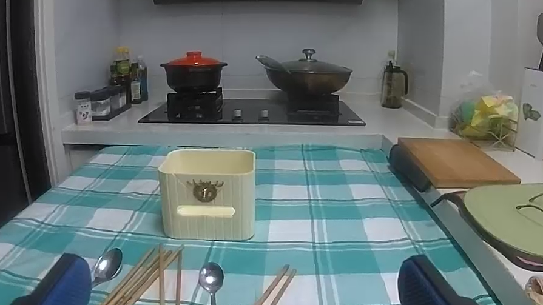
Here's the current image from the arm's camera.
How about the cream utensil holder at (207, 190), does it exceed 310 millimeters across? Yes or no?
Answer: no
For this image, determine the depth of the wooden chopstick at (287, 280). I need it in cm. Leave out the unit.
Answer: 51.5
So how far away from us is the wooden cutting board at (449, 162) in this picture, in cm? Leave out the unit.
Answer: 74.9
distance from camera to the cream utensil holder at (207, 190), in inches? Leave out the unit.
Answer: 23.4
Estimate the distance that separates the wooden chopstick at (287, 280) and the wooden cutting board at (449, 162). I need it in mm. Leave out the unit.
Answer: 491
